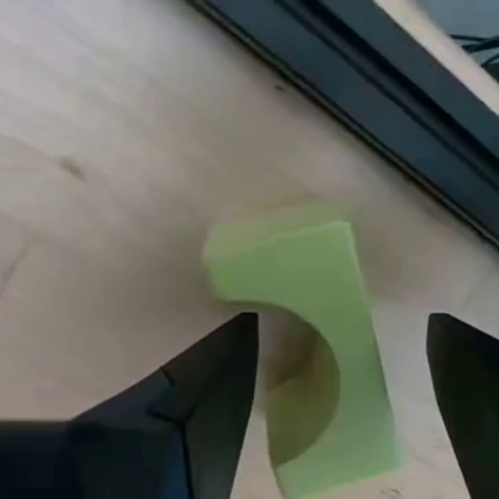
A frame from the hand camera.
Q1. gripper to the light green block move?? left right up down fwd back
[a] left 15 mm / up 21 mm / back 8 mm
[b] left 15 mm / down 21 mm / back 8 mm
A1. a

